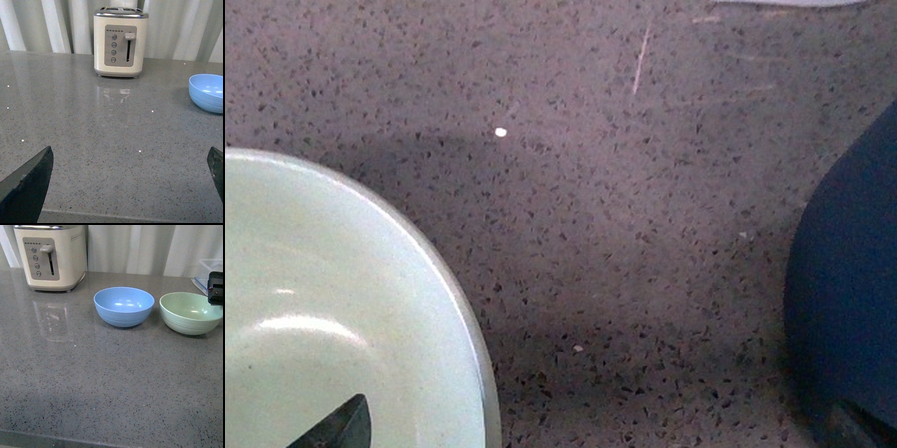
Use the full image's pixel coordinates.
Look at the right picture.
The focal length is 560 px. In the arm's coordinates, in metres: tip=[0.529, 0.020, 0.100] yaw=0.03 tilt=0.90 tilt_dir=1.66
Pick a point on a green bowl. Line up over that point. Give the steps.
Green bowl: pixel (250, 365)
Going straight down, the gripper lands at: (583, 442)
Error right in the image ≈ -0.093 m
Error up in the image ≈ 0.019 m
Image right, in the arm's axes = (cos(yaw), sin(yaw)) = (cos(0.03), sin(0.03)) = (1.000, 0.030)
Image up, in the arm's axes = (-sin(yaw), cos(yaw)) = (-0.030, 1.000)
Move = error right * image right + error up * image up = -0.093 * (1.000, 0.030) + 0.019 * (-0.030, 1.000) = (-0.094, 0.016) m
New position = tip + move = (0.529, 0.020) + (-0.094, 0.016) = (0.435, 0.036) m
Distance to move = sqrt((-0.094)^2 + 0.016^2) = 0.095 m
Lined up before the move (within 0.02 m)? 0.095 >= 0.02, so no
